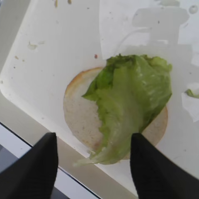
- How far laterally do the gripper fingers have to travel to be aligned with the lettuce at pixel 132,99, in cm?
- Close to 2.9 cm right.
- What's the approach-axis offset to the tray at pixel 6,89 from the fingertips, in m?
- Around 0.111 m forward.
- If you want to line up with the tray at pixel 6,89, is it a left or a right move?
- Left for the tray at pixel 6,89.
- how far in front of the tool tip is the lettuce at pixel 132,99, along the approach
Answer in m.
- 0.039 m forward.
